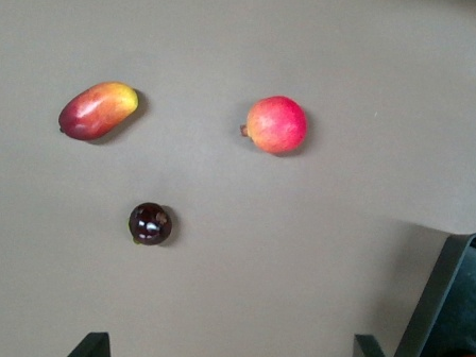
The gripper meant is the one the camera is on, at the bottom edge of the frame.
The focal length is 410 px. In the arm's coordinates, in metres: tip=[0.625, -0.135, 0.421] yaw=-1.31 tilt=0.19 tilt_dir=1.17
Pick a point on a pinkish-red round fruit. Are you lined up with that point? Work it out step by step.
Pinkish-red round fruit: pixel (276, 125)
Where the gripper would land: (296, 251)
Offset right in the image ~ -0.017 m
Offset up in the image ~ 0.164 m
Image right, in the arm's axes = (cos(yaw), sin(yaw)) = (cos(-1.31), sin(-1.31)) = (0.258, -0.966)
Image up, in the arm's axes = (-sin(yaw), cos(yaw)) = (0.966, 0.258)
Move = offset right * image right + offset up * image up = -0.017 * (0.258, -0.966) + 0.164 * (0.966, 0.258) = (0.154, 0.059) m
Target = tip + move = (0.625, -0.135) + (0.154, 0.059) = (0.779, -0.076) m
Length of the move = sqrt(0.154**2 + 0.059**2) = 0.165 m
Lined up (within 0.02 m)? 0.165 >= 0.02, so no
